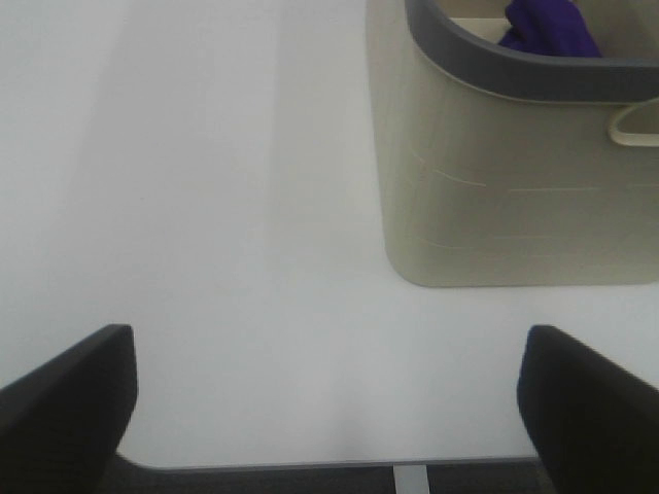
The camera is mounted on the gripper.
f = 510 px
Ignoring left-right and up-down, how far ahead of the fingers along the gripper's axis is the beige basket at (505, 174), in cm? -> ~13.1 centimeters
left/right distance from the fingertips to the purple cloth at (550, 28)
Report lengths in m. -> 0.185 meters right
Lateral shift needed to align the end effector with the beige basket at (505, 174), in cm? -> 8.4 centimeters right
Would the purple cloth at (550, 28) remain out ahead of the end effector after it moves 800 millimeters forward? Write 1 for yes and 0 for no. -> 0
